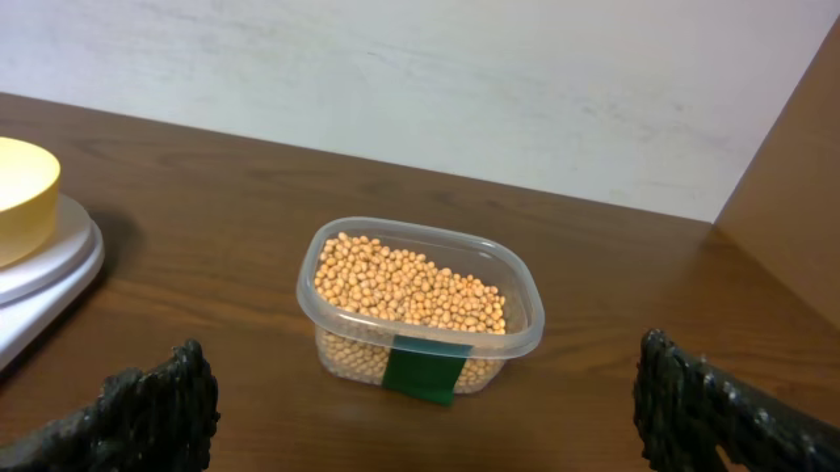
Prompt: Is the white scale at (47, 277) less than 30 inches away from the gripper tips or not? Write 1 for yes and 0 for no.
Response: 1

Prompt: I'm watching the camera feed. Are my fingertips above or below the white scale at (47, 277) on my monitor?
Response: In the image, the fingertips are below the white scale at (47, 277).

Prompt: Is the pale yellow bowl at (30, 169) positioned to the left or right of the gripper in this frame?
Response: Left for the pale yellow bowl at (30, 169).

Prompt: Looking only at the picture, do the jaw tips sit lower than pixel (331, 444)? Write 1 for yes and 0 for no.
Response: 0.

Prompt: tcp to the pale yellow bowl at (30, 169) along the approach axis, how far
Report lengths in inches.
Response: 8 inches ahead.

